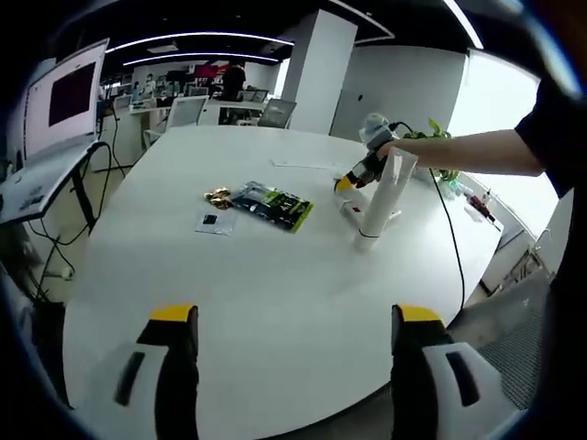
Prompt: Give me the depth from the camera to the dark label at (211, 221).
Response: Around 311mm

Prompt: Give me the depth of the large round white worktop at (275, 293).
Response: Around 231mm

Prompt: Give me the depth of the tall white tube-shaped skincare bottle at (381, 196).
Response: Around 274mm

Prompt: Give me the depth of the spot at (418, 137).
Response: Around 843mm

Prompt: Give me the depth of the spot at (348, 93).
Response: Around 3260mm

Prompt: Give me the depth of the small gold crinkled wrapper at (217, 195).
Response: Around 370mm

